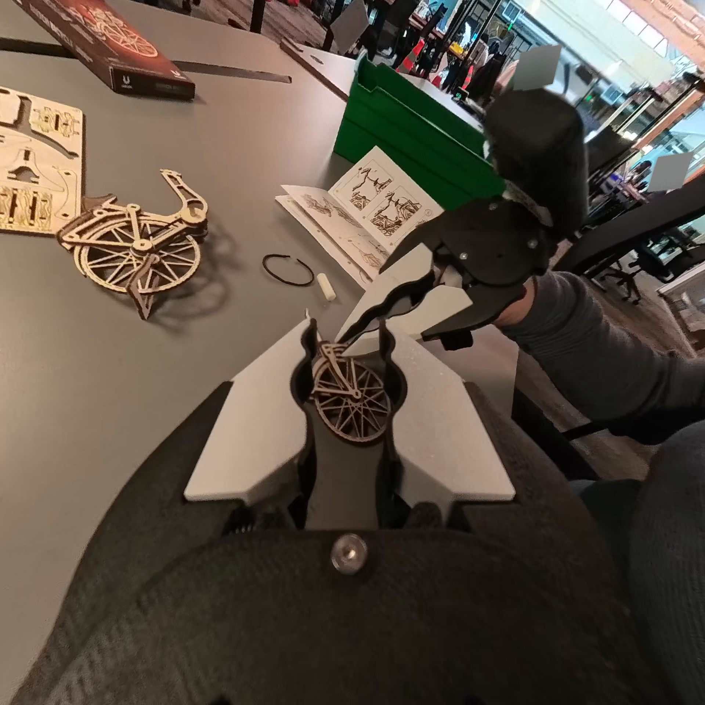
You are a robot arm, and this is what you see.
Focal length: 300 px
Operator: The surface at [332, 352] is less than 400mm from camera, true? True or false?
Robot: True
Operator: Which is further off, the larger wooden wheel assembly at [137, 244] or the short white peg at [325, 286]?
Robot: The short white peg
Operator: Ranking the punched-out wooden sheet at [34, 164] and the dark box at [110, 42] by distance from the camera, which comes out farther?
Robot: The dark box
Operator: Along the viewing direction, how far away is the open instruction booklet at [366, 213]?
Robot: 379mm
